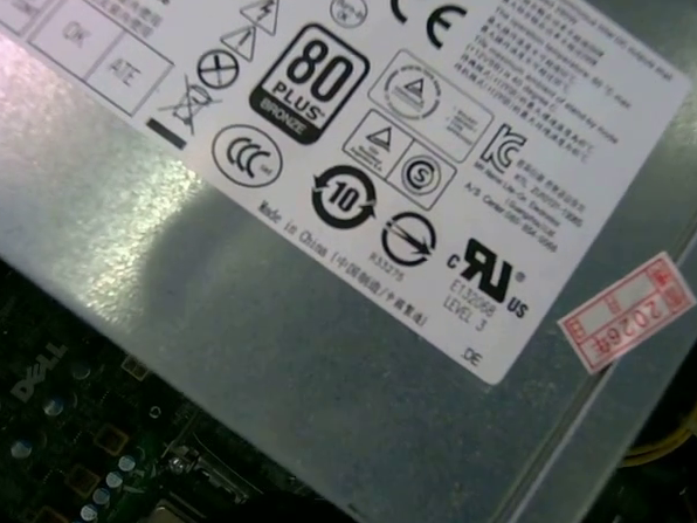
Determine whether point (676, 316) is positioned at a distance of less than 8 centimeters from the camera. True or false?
True
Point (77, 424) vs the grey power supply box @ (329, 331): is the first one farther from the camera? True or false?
True
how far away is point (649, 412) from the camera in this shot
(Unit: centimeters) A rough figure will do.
About 5 centimeters
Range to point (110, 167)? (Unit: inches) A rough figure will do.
About 2 inches
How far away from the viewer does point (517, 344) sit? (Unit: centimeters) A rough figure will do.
About 5 centimeters
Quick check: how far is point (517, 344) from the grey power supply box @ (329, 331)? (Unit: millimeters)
About 20 millimeters
